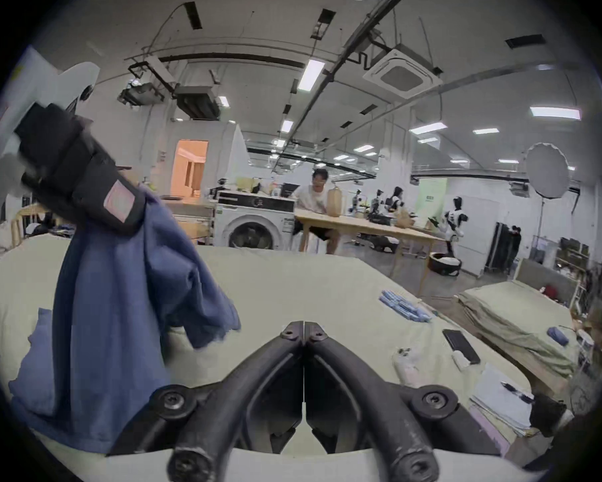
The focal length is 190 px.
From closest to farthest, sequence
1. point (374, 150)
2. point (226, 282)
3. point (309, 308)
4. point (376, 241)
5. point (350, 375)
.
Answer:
point (350, 375)
point (309, 308)
point (226, 282)
point (376, 241)
point (374, 150)

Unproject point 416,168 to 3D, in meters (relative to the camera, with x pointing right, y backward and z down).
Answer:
(4.601, -6.280, -2.885)

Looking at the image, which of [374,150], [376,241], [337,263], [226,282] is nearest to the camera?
[226,282]

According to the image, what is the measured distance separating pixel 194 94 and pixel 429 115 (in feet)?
22.468

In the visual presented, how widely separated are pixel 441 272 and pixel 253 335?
374.1 centimetres

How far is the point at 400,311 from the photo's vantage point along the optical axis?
545mm

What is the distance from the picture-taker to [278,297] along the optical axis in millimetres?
544

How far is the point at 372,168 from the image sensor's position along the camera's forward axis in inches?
287.29

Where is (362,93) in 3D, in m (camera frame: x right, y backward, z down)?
(1.983, -4.696, -4.778)

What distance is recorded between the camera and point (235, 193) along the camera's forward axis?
1.275m

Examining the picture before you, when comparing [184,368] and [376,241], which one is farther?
[376,241]

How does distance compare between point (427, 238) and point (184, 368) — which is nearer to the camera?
point (184, 368)

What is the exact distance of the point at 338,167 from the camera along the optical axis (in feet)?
23.610

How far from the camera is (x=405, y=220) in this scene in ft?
7.099

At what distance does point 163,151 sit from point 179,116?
1.372 meters

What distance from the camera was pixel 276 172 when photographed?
287.55 inches

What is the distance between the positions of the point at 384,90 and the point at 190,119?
627.2 centimetres

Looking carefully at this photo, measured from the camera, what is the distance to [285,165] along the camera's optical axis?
7.249m

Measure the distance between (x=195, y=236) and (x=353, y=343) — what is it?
5.076ft

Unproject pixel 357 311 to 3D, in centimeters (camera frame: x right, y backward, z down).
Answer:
(16.8, -52.8, 21.1)

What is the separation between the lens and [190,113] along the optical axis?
14.027ft

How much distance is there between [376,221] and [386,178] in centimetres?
478.8
